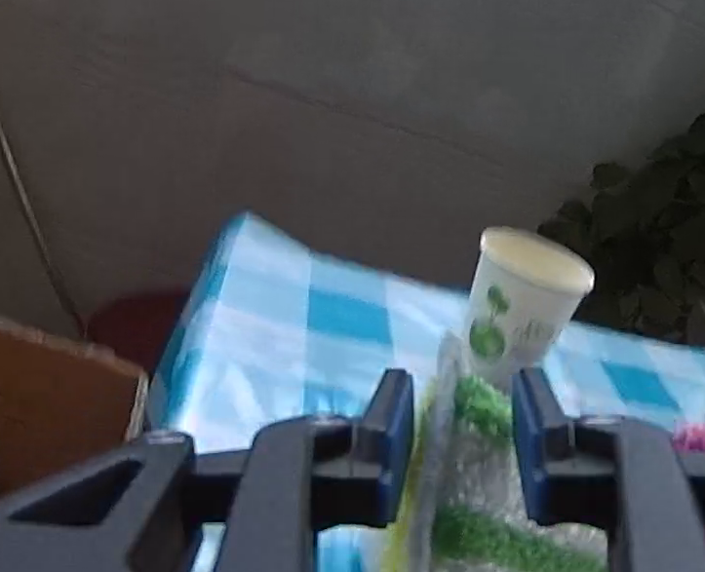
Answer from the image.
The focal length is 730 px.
Determine whether the point at [586, 145] is positioned at a distance of less than 2 m from the camera.
yes
Distance of the point at [704, 259] from the lens? Reply in plain English.
Seen from the camera, the point at [704, 259] lies at a depth of 0.880 m.
Compute the depth of the point at [174, 47] in camera coordinates. Reply in plain English.
The z-distance from the camera to the point at [174, 47] is 0.953 m.
At what distance from the camera does the point at [482, 122] appear? Reply in plain English.
The point at [482, 122] appears at a camera distance of 0.999 m.
I'd like the distance from the camera to the point at [293, 245]. Reply in plain English.
The point at [293, 245] appears at a camera distance of 0.526 m.
What depth does the camera see the point at [567, 214] at? Reply in plain English.
The point at [567, 214] has a depth from the camera of 1.026 m.
Determine the distance from the point at [675, 42] to the point at [586, 145]. Reply in plain English.
Between the point at [675, 42] and the point at [586, 145], the distance is 0.207 m.
What's the distance from my viewpoint to the point at [675, 42]? Reply in plain English.
The point at [675, 42] is at a depth of 0.941 m.
